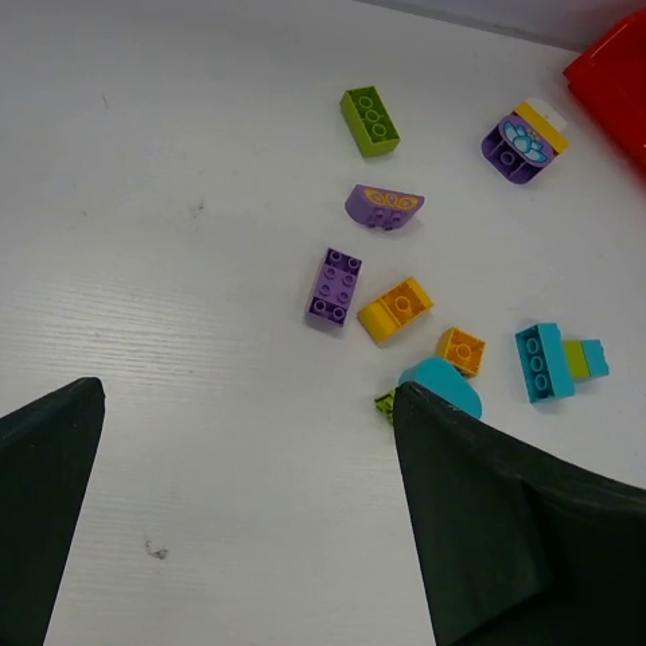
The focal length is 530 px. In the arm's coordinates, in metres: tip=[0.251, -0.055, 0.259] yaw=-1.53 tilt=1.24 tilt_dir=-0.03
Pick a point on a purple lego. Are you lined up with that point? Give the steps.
Purple lego: at (339, 269)
Spot straight below the gripper: (187, 471)
Offset right in the image ≈ 0.114 m
Offset up in the image ≈ 0.162 m
Image right, in the arm's axes = (cos(yaw), sin(yaw)) = (cos(-1.53), sin(-1.53)) = (0.041, -0.999)
Image up, in the arm's axes = (-sin(yaw), cos(yaw)) = (0.999, 0.041)
Move = offset right × image right + offset up × image up = 0.114 × (0.041, -0.999) + 0.162 × (0.999, 0.041) = (0.167, -0.107) m
New position = tip + move = (0.251, -0.055) + (0.167, -0.107) = (0.418, -0.162) m
Length of the move = √(0.167² + (-0.107)²) = 0.198 m
Lined up (within 0.02 m)? 0.198 ≥ 0.02, so no
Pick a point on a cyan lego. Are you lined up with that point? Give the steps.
Cyan lego: at (540, 342)
Spot straight below the gripper: (187, 471)
Offset right in the image ≈ 0.288 m
Offset up in the image ≈ 0.110 m
Image right, in the arm's axes = (cos(yaw), sin(yaw)) = (cos(-1.53), sin(-1.53)) = (0.041, -0.999)
Image up, in the arm's axes = (-sin(yaw), cos(yaw)) = (0.999, 0.041)
Move = offset right × image right + offset up × image up = 0.288 × (0.041, -0.999) + 0.110 × (0.999, 0.041) = (0.122, -0.283) m
New position = tip + move = (0.251, -0.055) + (0.122, -0.283) = (0.373, -0.338) m
Length of the move = √(0.122² + (-0.283)²) = 0.308 m
Lined up (within 0.02 m)? 0.308 ≥ 0.02, so no
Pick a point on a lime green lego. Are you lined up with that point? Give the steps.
Lime green lego: at (364, 108)
Spot straight below the gripper: (187, 471)
Offset right in the image ≈ 0.141 m
Offset up in the image ≈ 0.328 m
Image right, in the arm's axes = (cos(yaw), sin(yaw)) = (cos(-1.53), sin(-1.53)) = (0.041, -0.999)
Image up, in the arm's axes = (-sin(yaw), cos(yaw)) = (0.999, 0.041)
Move = offset right × image right + offset up × image up = 0.141 × (0.041, -0.999) + 0.328 × (0.999, 0.041) = (0.333, -0.127) m
New position = tip + move = (0.251, -0.055) + (0.333, -0.127) = (0.584, -0.182) m
Length of the move = √(0.333² + (-0.127)²) = 0.356 m
Lined up (within 0.02 m)? 0.356 ≥ 0.02, so no
